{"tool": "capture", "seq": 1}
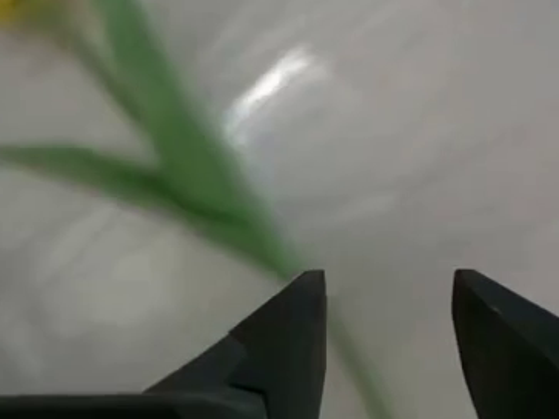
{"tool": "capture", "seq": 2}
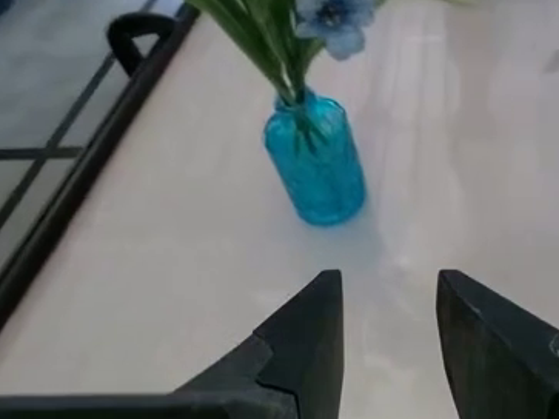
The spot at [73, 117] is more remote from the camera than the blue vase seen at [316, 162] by 1931 mm.
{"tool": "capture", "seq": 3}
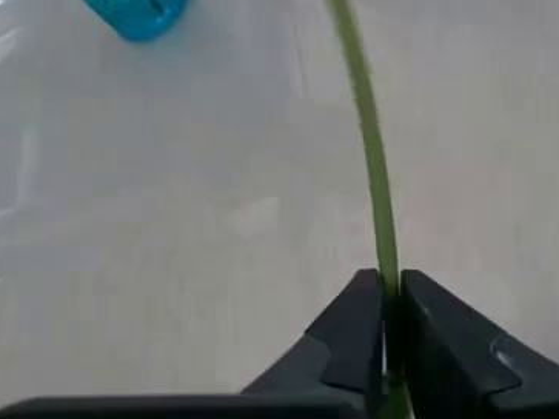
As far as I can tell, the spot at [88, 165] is 340 mm from the camera.
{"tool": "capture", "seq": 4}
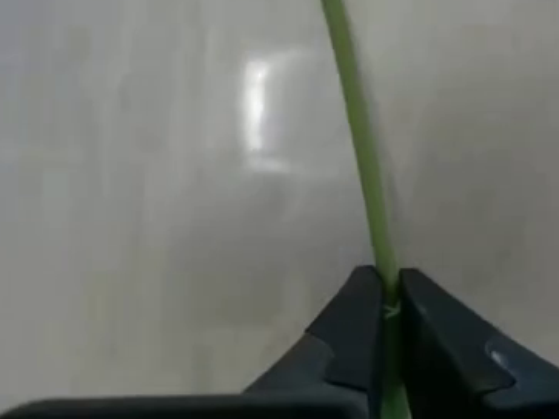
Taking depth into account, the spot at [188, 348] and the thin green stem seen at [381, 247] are 56 mm apart.
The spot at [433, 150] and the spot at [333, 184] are 25 mm apart.
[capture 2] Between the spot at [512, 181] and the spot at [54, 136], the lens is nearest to the spot at [512, 181].
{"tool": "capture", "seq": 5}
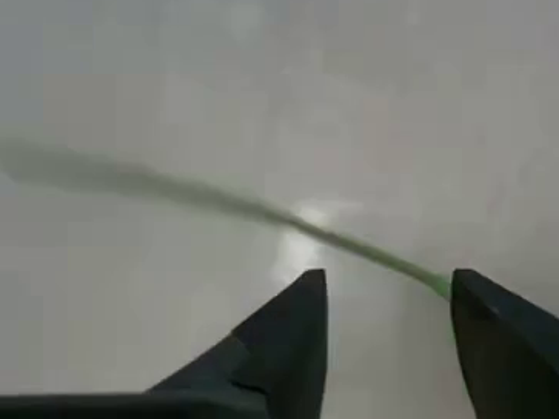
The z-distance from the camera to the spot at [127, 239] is 202 mm.
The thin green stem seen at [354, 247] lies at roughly 184 mm from the camera.
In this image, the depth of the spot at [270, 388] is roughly 61 mm.
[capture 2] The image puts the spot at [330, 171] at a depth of 370 mm.
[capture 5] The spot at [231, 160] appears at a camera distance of 198 mm.
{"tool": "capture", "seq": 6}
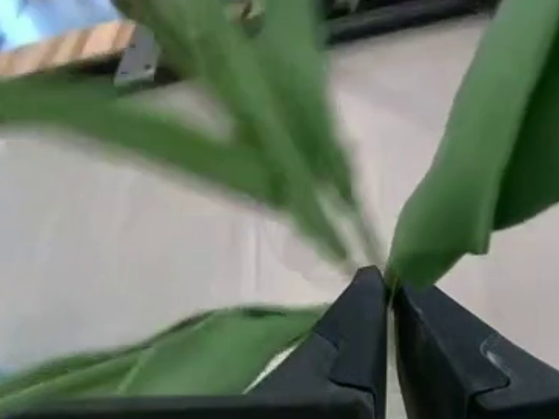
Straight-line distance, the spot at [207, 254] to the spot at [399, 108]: 224 mm.
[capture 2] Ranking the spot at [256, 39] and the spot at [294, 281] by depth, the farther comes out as the spot at [294, 281].
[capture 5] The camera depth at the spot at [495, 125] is 180 mm.
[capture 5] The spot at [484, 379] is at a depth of 84 mm.
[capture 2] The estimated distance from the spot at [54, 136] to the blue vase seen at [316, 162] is 2141 mm.
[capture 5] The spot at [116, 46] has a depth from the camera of 215 mm.
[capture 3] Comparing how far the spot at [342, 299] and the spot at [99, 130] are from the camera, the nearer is the spot at [342, 299].
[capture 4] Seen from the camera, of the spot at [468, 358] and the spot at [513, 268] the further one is the spot at [513, 268].
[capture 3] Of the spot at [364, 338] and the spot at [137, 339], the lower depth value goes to the spot at [364, 338].
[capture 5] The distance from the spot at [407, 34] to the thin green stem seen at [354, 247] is 86 mm.
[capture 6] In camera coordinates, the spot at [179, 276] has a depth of 426 mm.
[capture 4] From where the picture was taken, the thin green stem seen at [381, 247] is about 116 mm away.
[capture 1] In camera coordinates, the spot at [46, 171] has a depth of 177 mm.
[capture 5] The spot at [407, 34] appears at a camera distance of 191 mm.
